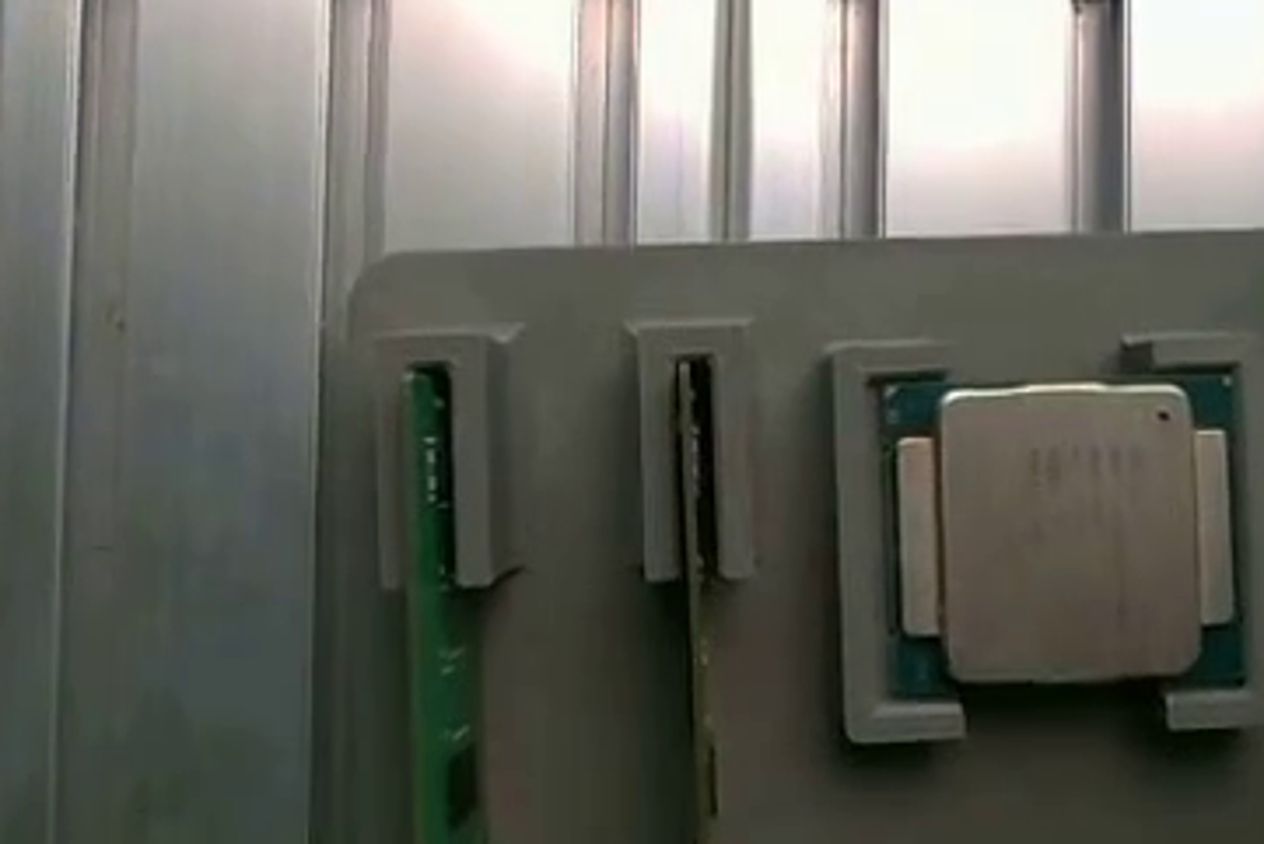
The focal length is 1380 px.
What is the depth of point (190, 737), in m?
0.218
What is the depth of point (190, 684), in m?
0.218
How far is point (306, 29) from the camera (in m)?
0.223
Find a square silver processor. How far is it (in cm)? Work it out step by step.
Pixel: (1069, 481)
Edges: (1069, 386), (1069, 681)
Size in pixels = 681 - 386 = 295 px
Actual size ≈ 4.2 cm
Depth = focal length · actual size / size in pixels = 1380 · 4.2 / 295 = 19.6 cm
